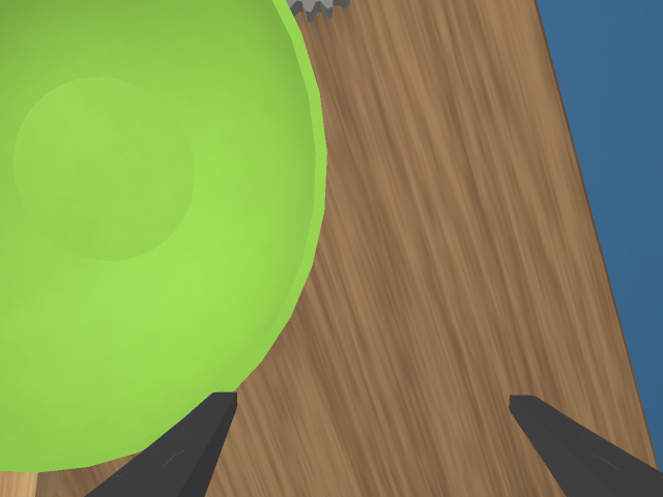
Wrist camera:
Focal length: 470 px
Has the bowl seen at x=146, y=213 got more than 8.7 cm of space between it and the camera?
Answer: Yes
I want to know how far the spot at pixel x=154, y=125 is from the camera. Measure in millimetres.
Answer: 180 mm
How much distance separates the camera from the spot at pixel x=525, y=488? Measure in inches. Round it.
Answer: 8 in
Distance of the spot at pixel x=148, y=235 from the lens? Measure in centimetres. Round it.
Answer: 19 cm
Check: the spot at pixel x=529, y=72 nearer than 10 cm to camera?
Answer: No
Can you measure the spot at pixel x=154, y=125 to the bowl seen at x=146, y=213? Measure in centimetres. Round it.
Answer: 3 cm
